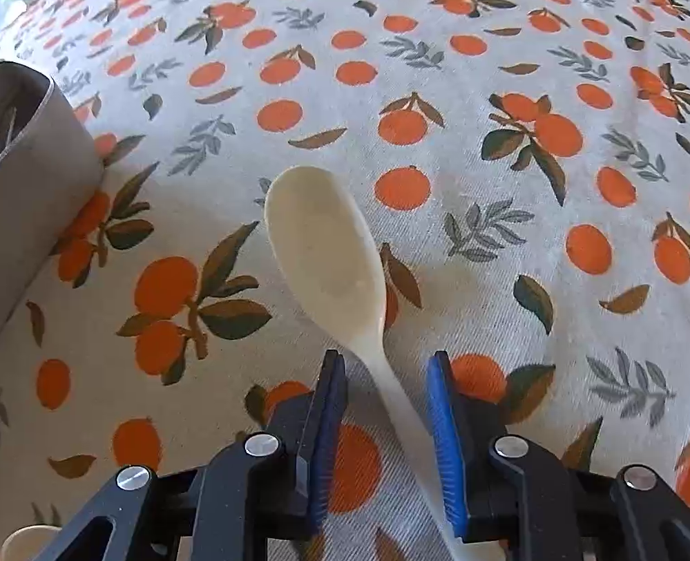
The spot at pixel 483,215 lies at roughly 15.2 cm from the camera.
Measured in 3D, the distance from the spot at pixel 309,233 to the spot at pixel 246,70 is 12.1 cm.
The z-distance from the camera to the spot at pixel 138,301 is 14.9 cm.
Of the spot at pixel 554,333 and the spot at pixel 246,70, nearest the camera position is the spot at pixel 554,333.
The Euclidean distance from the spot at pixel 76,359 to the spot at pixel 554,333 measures 17.6 cm.
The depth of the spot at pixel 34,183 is 13.8 cm.
